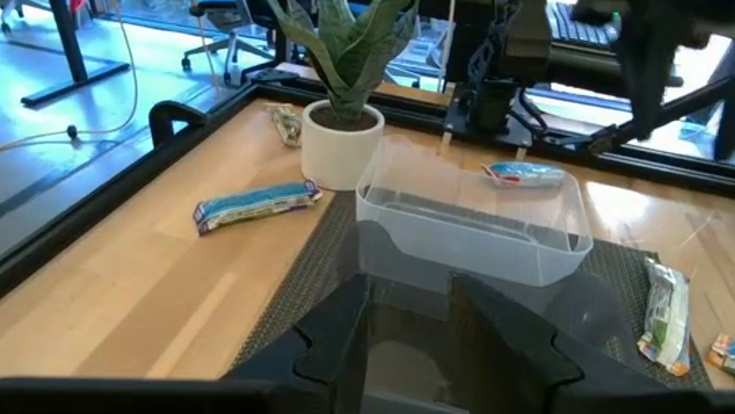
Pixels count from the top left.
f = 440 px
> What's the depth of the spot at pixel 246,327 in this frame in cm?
Depth: 34.6 centimeters.
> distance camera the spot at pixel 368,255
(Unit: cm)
The spot at pixel 368,255 sits about 36.8 centimeters away.
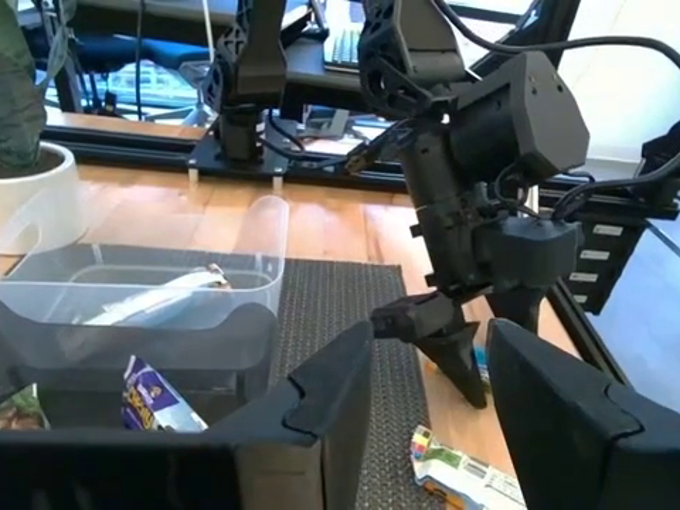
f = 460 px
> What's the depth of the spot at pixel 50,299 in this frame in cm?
Depth: 29.7 centimeters.
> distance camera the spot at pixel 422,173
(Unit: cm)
The spot at pixel 422,173 sits about 32.3 centimeters away.
